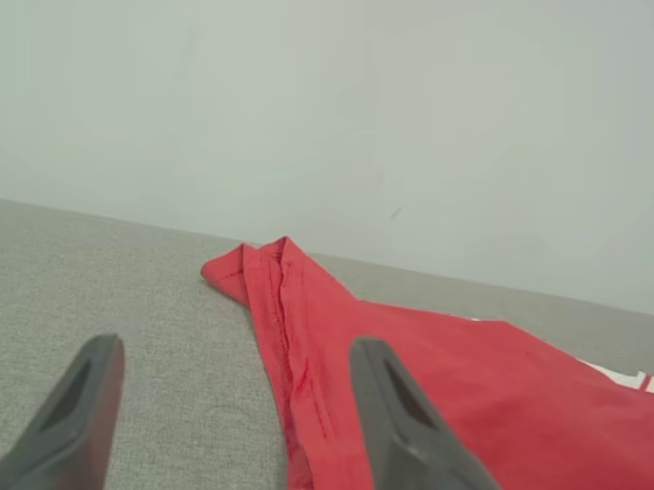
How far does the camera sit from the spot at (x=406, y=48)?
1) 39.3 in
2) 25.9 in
2)
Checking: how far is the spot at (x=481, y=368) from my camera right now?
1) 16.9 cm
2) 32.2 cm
2)
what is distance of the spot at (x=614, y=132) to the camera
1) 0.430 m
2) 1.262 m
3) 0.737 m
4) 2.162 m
3)
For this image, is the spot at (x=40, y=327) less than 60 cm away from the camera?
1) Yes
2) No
1)
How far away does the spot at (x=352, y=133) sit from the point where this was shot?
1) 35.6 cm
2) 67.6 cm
2)
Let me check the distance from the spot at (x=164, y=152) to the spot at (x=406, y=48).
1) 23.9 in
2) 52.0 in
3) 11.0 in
3)
